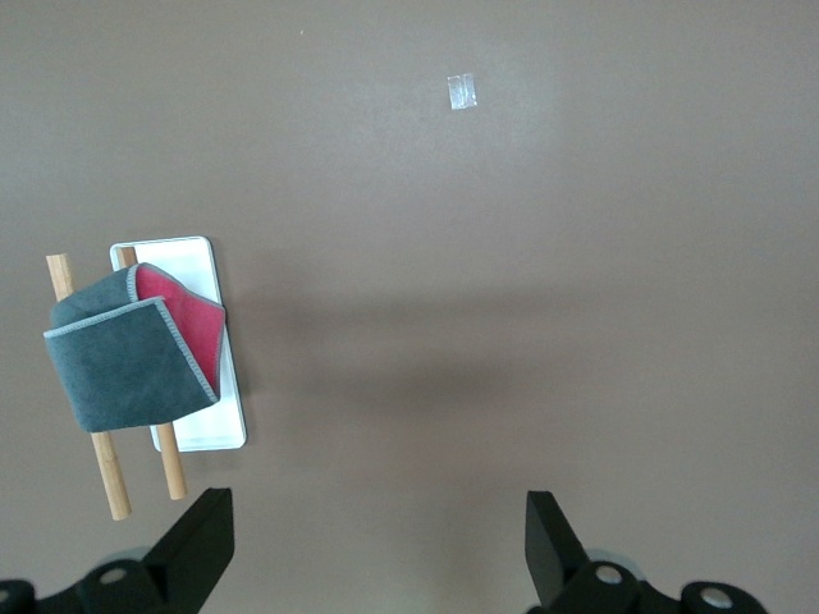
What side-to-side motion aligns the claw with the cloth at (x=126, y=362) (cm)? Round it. 24 centimetres left.
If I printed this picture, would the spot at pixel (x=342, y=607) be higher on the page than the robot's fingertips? No.
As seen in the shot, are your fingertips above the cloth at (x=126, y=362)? No.
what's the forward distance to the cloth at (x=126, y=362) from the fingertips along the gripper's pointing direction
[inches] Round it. Around 10 inches.
